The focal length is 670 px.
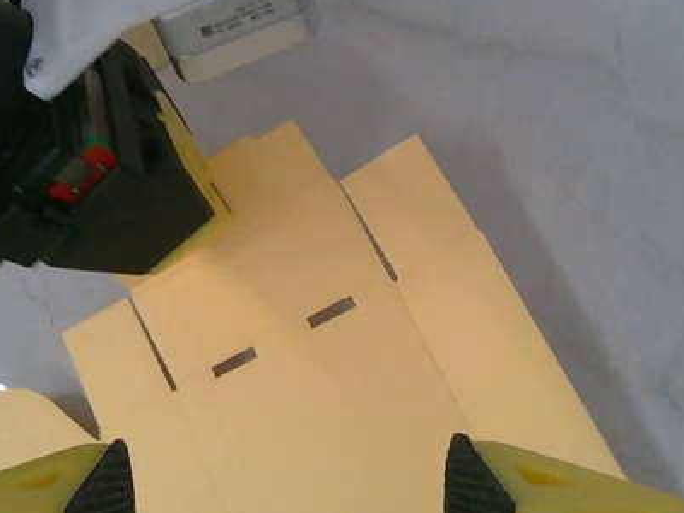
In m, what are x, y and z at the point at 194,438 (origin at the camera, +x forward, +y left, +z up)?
(0.273, 0.061, -0.074)

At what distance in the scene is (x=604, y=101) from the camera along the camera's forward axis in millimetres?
312

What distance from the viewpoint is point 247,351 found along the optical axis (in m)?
0.274

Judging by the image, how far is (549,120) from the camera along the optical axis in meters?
0.312

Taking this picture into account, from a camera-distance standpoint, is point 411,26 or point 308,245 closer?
point 308,245

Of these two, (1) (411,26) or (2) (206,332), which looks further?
(1) (411,26)

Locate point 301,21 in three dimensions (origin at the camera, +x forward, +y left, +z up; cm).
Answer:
(17.9, 1.1, 6.4)

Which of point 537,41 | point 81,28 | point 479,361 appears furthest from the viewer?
point 537,41

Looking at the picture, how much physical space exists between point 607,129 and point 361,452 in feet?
0.583

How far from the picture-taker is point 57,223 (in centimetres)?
17.1

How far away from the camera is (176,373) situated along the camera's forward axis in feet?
0.909

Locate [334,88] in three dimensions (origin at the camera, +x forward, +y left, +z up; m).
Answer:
(0.330, 0.004, 0.083)

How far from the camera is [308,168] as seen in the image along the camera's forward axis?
26.8cm

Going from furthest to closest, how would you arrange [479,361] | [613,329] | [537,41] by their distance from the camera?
[537,41] → [613,329] → [479,361]

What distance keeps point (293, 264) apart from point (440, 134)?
0.325ft

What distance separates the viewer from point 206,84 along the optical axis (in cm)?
33.9

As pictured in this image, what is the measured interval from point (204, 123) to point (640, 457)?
24.0 centimetres

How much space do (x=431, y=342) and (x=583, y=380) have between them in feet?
0.212

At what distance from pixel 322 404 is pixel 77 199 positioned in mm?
135

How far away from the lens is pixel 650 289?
28.6 cm

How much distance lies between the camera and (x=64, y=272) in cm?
31.6

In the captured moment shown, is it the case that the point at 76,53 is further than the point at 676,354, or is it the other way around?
the point at 676,354

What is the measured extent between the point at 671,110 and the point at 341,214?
0.517 feet
